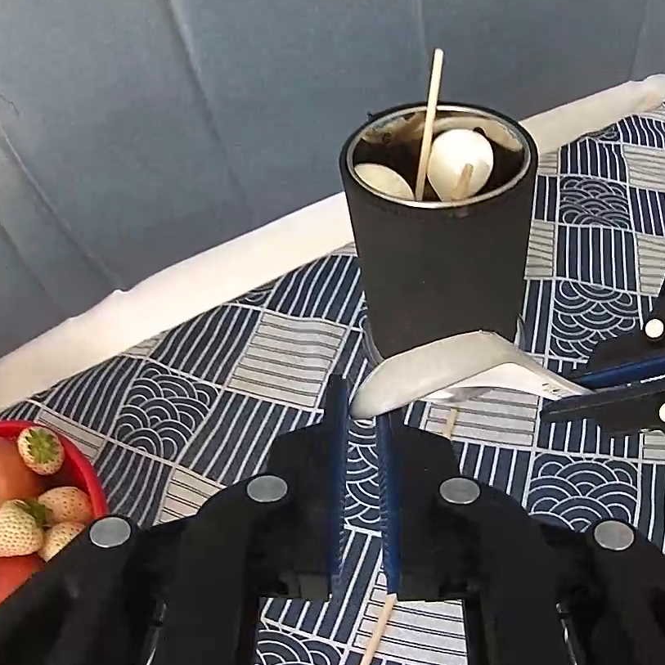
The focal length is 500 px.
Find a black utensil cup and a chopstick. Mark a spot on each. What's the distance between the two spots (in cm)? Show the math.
Black utensil cup: pixel (438, 267), depth ≈ 25.0 cm
Chopstick: pixel (451, 419), depth ≈ 31.5 cm
Difference across the image ≈ 10.1 cm
Depth difference = 31.5 - 25.0 = 6.5 cm
Total distance = √(difference across the image² + depth difference²) = √(10.1² + 6.5²) = 12.0 cm
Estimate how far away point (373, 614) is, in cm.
23.4
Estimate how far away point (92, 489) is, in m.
0.245
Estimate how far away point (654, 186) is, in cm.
45.0
